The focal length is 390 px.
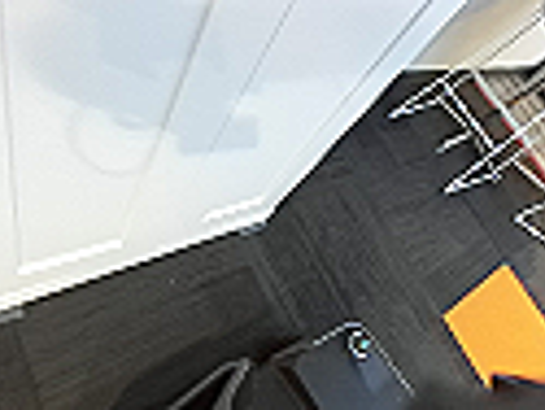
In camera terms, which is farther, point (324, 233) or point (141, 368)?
point (324, 233)

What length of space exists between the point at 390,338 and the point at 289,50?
1.084 m

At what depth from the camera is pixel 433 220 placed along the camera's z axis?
1798 mm

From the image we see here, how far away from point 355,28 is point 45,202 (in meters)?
0.557

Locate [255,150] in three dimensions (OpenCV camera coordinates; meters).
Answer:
(-0.036, -0.114, 0.832)

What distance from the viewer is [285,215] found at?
1.418 metres

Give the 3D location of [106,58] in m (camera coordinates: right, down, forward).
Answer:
(-0.181, -0.160, 0.445)

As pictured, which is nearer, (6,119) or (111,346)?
(6,119)

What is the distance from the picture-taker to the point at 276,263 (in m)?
1.298

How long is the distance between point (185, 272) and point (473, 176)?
68.82 inches

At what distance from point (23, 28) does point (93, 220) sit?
442 millimetres

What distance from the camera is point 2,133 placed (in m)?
0.461

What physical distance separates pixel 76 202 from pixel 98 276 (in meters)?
0.422

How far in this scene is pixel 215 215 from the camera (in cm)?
107.1

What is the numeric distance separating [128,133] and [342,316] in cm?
96.9

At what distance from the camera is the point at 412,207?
1.774 m

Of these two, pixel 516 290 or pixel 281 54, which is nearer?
pixel 281 54

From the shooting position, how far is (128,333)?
0.991 meters

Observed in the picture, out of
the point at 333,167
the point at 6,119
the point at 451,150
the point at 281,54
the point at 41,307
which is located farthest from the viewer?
the point at 451,150

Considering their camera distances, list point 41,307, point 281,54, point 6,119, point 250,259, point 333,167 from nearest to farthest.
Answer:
point 6,119
point 281,54
point 41,307
point 250,259
point 333,167

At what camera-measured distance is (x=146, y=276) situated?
1.088 metres

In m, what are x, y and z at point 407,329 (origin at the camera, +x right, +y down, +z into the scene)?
(0.491, 0.452, 1.385)

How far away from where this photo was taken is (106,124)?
1.768 ft
